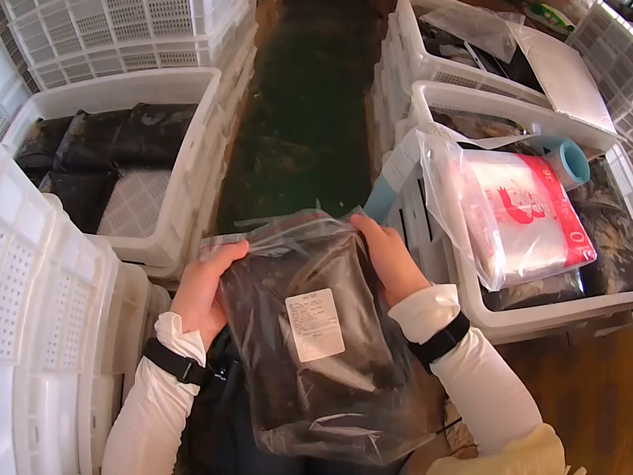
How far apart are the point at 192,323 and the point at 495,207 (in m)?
0.386

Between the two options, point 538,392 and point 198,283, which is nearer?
point 198,283

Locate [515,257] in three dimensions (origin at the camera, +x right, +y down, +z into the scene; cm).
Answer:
(24.3, 2.0, 33.6)

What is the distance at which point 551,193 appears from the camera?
0.407 metres

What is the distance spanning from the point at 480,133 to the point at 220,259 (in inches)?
18.04

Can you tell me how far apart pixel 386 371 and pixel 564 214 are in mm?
380

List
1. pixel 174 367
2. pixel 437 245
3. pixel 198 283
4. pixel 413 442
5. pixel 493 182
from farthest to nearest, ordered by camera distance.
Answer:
pixel 437 245, pixel 493 182, pixel 413 442, pixel 198 283, pixel 174 367

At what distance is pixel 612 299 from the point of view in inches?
12.40

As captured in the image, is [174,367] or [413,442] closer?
[174,367]

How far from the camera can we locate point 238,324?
309 mm

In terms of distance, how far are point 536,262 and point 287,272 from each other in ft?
1.022

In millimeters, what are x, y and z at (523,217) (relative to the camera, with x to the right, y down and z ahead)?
(286, -35, 373)

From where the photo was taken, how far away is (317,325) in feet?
1.033

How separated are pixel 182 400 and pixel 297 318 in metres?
0.146

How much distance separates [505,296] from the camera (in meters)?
0.351

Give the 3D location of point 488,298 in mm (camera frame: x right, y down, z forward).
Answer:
(215, 73, 351)

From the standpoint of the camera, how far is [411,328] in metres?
0.308

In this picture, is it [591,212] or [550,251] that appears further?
[591,212]

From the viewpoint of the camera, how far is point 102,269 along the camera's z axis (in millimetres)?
282

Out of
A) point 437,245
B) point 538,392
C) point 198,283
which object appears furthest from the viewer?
point 538,392

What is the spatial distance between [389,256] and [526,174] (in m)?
0.294

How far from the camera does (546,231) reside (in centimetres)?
36.7

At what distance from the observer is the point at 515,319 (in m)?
0.305
